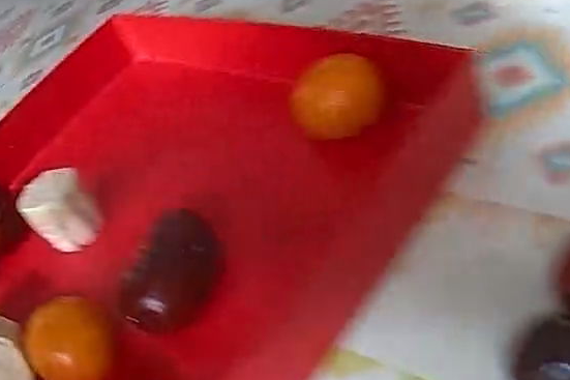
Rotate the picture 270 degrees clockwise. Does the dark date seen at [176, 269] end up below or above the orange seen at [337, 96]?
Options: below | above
below

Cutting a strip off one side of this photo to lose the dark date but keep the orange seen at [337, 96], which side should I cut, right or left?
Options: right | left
left

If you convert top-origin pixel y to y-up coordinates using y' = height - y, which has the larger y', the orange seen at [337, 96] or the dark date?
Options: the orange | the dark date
the orange

